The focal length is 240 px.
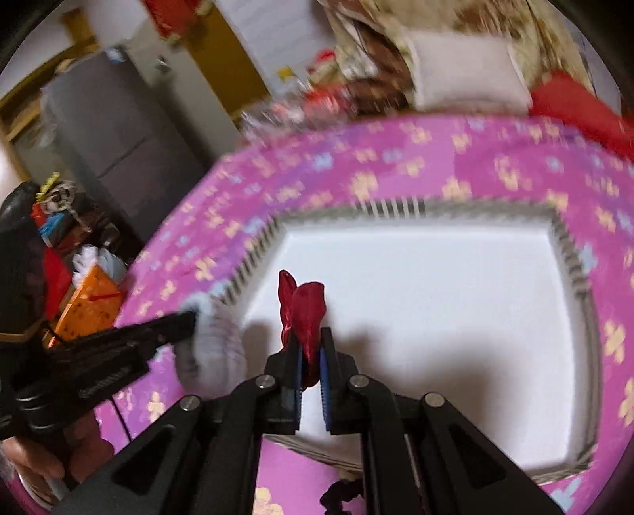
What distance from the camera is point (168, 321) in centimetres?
14.8

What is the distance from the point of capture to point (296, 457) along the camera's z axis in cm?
14.2

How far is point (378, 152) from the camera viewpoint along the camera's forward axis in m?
0.387

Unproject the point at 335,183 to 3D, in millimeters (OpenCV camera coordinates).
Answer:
(47, -140, 369)

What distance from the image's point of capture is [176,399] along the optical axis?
21.8cm

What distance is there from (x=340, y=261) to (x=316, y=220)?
6.3 cm

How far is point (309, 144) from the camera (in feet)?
1.848

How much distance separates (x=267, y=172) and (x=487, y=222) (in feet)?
1.563

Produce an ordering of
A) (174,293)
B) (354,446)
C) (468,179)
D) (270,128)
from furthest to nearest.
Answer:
(270,128)
(174,293)
(468,179)
(354,446)

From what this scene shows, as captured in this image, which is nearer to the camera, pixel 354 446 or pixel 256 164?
pixel 354 446

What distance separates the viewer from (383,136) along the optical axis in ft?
1.415

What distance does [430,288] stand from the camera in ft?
0.609

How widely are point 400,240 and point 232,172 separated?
54.8 centimetres

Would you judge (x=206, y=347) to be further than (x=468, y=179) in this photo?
No

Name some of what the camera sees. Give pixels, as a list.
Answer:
- red satin bow [305,307]

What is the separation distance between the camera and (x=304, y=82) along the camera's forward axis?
2.383 feet

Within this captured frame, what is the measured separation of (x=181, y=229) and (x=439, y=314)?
1.935 feet

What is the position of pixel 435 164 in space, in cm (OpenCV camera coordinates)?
(18.2, -15.0, 28.1)
